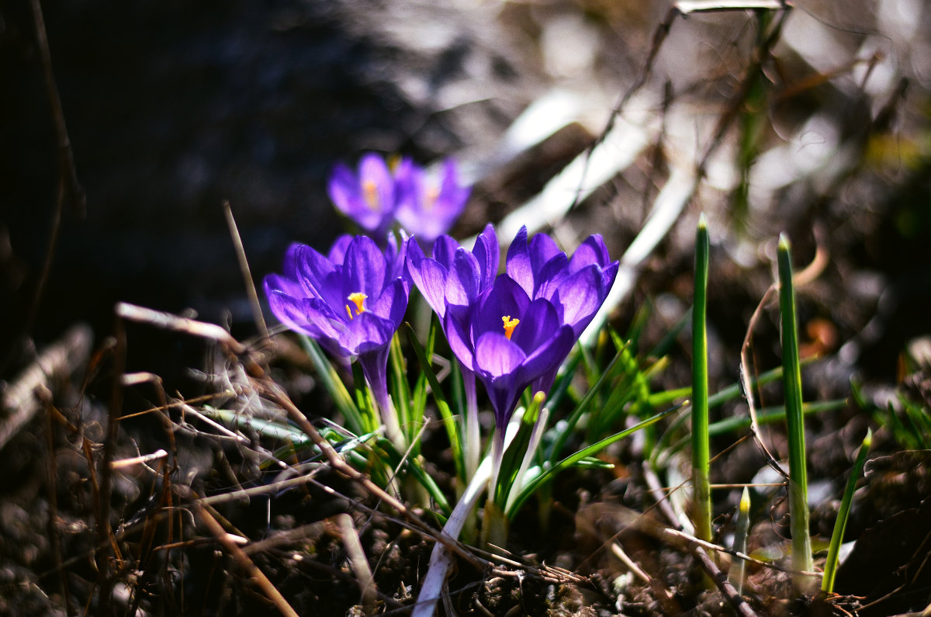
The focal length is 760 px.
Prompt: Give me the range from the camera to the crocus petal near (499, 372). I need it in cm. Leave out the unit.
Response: 20.7

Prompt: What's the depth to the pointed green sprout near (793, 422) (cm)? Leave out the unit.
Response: 22.0

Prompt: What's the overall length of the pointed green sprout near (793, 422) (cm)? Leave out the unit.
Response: 10.3

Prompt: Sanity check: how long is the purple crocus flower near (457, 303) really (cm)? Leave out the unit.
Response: 6.6

